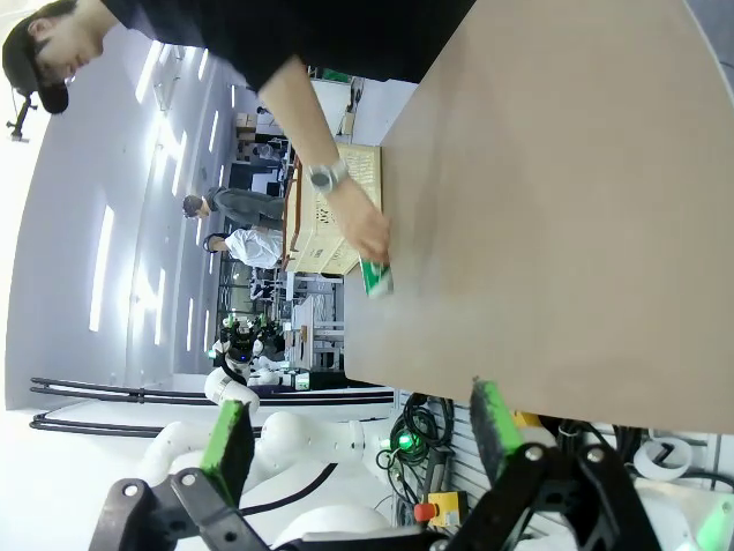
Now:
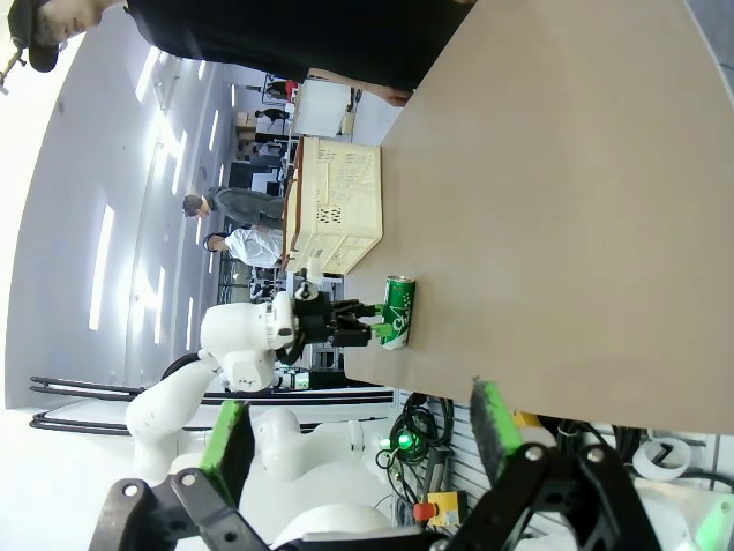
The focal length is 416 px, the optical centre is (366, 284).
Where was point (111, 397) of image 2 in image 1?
[112, 398]
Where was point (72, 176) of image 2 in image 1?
[72, 177]
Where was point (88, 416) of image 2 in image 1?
[89, 417]
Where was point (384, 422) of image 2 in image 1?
[385, 422]
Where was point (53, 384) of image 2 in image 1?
[54, 385]
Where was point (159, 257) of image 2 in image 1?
[160, 258]
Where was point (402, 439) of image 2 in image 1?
[402, 439]
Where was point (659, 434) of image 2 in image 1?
[660, 434]
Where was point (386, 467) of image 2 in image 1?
[386, 467]
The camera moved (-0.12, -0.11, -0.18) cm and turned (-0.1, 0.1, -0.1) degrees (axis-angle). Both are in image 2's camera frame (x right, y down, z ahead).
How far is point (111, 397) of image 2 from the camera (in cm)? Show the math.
In image 1: (112, 398)
Lens distortion: too large to triangulate
Depth: about 157.6 cm
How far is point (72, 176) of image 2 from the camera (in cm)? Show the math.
In image 1: (72, 177)
Lens distortion: too large to triangulate
Depth: about 269.1 cm
